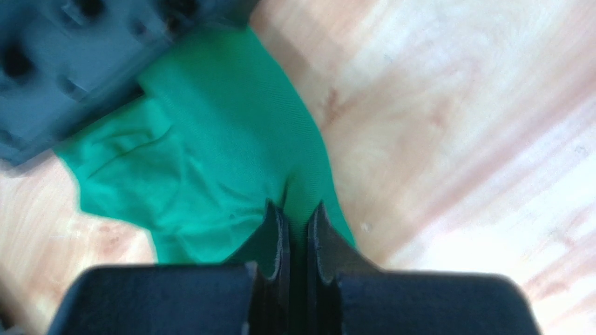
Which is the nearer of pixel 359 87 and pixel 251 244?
pixel 251 244

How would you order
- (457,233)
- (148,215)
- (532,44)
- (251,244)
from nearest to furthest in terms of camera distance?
(251,244)
(532,44)
(457,233)
(148,215)

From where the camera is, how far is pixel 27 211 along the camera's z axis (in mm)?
252

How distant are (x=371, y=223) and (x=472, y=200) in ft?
0.17

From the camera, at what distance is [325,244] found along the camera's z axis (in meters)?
0.09

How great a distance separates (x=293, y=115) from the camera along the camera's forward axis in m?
0.15

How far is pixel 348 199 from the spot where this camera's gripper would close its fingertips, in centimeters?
3.4

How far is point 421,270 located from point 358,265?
4.47 inches

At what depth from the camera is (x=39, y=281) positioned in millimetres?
267

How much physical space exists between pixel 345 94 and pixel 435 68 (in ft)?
0.15

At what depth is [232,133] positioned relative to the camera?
0.499 feet

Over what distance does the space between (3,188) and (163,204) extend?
17.2cm

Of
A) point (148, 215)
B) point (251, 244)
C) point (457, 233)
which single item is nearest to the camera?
point (251, 244)

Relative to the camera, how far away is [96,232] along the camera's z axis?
233 millimetres

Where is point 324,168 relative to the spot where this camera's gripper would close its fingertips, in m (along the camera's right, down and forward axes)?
(0.012, -0.020, 0.008)

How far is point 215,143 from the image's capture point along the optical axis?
158 millimetres

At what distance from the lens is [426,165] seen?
15.5 cm

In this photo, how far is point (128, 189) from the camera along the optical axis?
202 mm

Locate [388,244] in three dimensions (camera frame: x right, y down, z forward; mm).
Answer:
(48, 41, 169)

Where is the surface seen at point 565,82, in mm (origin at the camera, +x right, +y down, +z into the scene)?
(115, -39, 131)

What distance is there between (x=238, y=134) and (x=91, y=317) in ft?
0.41

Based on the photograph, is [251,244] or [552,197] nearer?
[251,244]

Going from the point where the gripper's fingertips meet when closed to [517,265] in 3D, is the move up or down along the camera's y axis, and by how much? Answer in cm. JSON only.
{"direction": "down", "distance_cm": 3.0}

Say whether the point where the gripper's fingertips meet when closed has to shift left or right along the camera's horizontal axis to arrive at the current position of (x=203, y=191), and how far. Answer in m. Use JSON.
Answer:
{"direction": "left", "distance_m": 0.061}

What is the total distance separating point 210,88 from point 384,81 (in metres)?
0.09

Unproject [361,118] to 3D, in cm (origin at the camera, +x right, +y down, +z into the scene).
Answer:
(3.1, -2.7, 15.9)

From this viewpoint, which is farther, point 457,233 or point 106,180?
point 106,180
